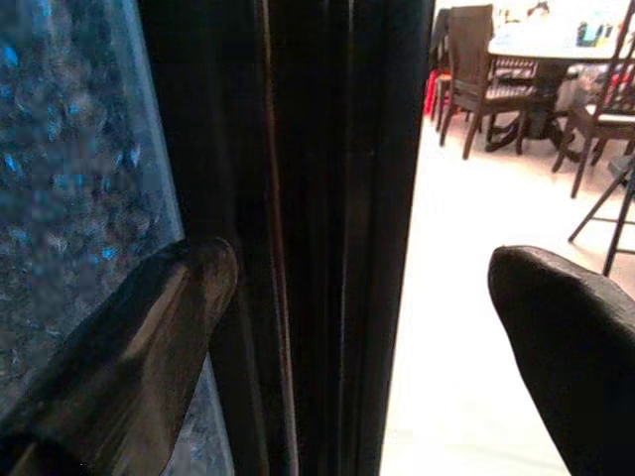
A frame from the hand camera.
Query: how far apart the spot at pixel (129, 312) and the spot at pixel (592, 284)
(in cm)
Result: 8.1 cm
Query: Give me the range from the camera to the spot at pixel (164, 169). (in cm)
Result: 11.0 cm
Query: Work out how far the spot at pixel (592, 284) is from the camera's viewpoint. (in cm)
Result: 7.4 cm
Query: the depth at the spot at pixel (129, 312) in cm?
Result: 6.2 cm
